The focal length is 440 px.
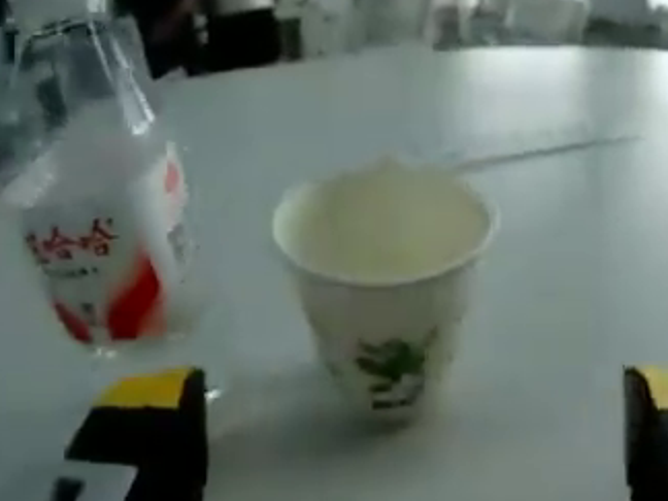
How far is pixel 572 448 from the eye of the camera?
0.134 metres

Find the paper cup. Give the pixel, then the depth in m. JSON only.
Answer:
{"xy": [384, 283], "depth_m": 0.113}

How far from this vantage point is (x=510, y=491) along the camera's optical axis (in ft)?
0.415

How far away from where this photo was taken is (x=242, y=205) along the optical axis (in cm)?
32.4

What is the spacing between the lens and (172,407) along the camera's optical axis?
0.308 ft

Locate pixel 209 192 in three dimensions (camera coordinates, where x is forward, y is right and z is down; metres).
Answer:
(0.348, -0.103, -0.044)

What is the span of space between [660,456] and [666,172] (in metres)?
0.362

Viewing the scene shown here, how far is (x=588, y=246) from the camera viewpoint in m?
0.235

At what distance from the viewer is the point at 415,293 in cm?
11.7

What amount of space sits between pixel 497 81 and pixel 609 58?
0.475m

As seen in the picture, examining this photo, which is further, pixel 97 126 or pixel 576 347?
pixel 576 347

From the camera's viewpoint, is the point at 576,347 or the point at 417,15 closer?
the point at 576,347

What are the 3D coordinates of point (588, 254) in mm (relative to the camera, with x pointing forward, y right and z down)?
(230, 150, 6)

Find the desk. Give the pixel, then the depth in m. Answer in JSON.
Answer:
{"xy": [600, 118], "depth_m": 0.437}

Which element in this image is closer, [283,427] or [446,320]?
[446,320]

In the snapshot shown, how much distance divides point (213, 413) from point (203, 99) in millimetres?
577

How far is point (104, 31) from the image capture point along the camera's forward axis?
9.4 cm

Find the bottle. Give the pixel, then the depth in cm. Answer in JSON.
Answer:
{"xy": [102, 201], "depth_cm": 9.9}

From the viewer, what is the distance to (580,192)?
293 mm

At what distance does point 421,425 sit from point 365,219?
0.082 metres
